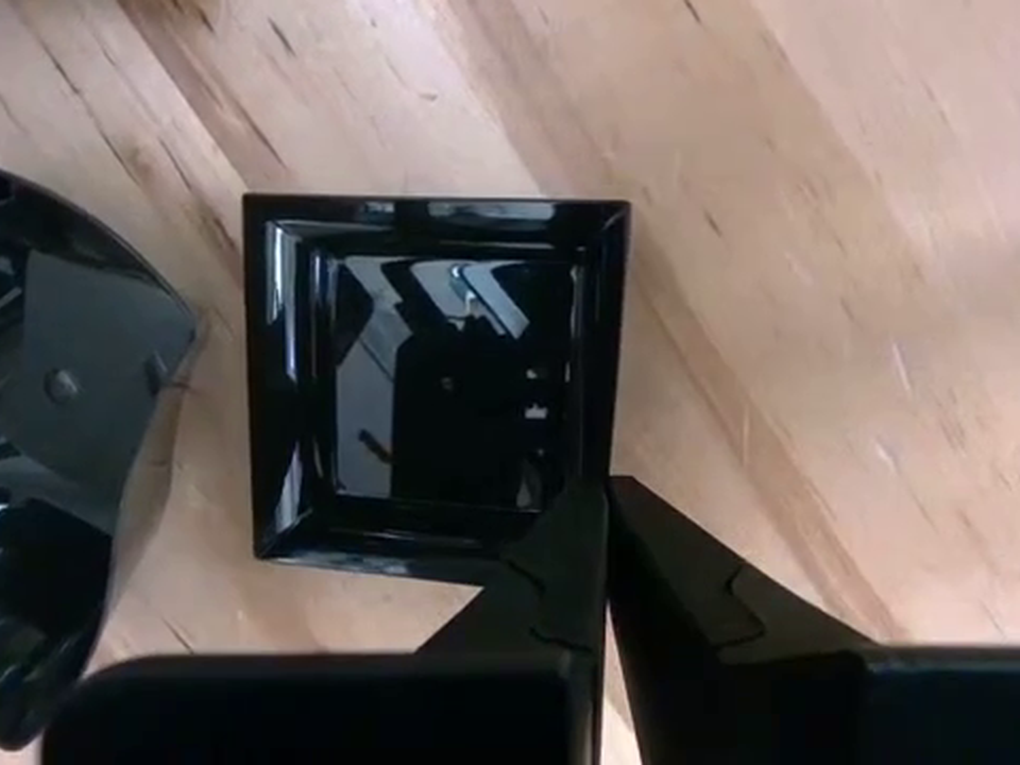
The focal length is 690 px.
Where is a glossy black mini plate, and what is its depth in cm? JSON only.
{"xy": [436, 304], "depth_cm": 12.2}
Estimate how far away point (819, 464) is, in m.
0.117
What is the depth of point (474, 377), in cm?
12.3
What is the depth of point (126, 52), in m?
0.125
